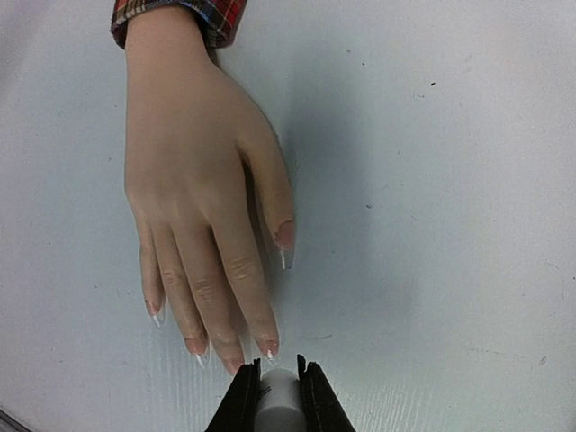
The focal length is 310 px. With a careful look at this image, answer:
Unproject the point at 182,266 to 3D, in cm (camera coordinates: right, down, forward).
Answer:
(-4.9, 2.5, 14.8)

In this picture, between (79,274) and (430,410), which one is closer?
(430,410)

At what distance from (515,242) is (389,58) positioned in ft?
0.454

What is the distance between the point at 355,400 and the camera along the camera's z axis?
149mm

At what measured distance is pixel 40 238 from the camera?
0.184 meters

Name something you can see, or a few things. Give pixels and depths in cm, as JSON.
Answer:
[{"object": "thumb nail", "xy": [284, 236], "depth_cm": 15.4}, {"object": "white cylindrical brush cap", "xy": [281, 400], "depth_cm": 7.1}]

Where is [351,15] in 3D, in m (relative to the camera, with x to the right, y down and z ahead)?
(0.048, -0.138, 0.179)

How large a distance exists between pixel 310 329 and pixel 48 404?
0.223 meters

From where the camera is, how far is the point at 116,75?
0.193 meters

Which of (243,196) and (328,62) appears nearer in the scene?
(243,196)

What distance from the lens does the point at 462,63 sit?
0.546 ft

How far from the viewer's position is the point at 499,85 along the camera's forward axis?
0.530 feet

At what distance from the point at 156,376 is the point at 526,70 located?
32.8 cm

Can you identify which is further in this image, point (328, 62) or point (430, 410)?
point (328, 62)

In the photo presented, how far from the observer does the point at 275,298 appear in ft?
0.528

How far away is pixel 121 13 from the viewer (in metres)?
0.144

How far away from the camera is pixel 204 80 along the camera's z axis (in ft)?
0.484

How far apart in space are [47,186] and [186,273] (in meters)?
0.148
